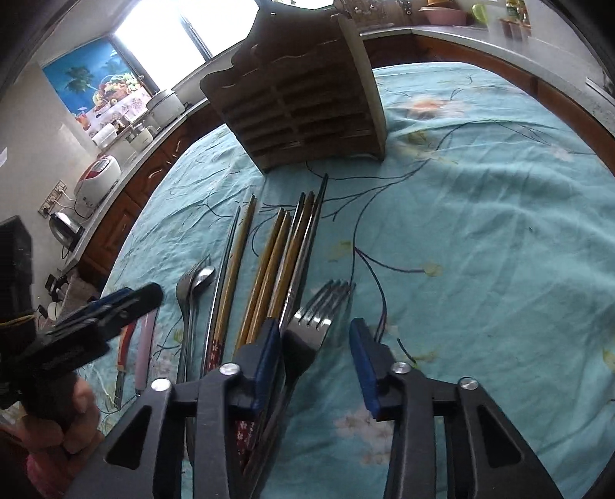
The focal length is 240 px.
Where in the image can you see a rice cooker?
(97, 180)

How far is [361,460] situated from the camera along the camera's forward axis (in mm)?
81

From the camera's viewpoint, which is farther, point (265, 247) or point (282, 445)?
point (265, 247)

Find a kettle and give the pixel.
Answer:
[63,226]

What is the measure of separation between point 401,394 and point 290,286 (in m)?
0.094

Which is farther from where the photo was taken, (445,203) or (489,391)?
(445,203)

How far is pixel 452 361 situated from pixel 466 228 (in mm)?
80

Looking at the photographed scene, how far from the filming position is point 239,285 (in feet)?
0.537

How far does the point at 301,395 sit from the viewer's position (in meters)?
0.109

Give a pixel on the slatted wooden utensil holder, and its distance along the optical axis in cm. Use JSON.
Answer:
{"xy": [307, 96], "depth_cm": 15.8}

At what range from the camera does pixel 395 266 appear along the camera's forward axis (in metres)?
0.129

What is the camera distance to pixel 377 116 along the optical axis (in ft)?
0.555

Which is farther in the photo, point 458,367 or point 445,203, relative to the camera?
point 445,203

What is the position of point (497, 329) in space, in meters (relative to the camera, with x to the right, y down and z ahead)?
(0.092, 0.033, 0.089)

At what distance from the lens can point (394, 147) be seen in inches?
7.29

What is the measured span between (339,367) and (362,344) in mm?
25

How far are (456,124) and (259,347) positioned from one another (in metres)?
0.256

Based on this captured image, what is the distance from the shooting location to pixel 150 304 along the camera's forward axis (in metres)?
0.131

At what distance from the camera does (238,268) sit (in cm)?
17.3

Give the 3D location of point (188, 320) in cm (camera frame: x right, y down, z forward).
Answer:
(-9.8, 4.5, 16.5)
